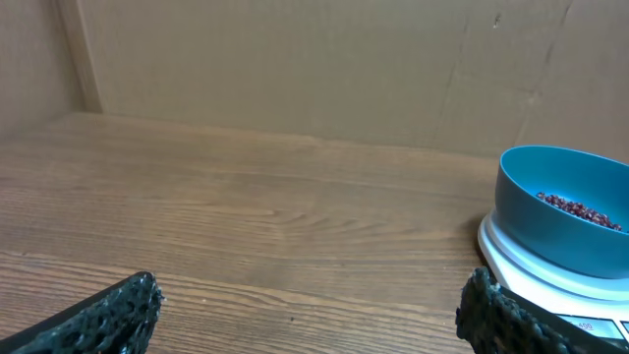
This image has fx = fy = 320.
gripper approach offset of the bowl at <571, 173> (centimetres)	27
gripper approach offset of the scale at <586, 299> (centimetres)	13
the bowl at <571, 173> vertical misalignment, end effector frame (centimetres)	down: 9
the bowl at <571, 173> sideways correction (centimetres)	right: 30
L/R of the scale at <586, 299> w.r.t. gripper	right
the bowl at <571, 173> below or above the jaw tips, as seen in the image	above
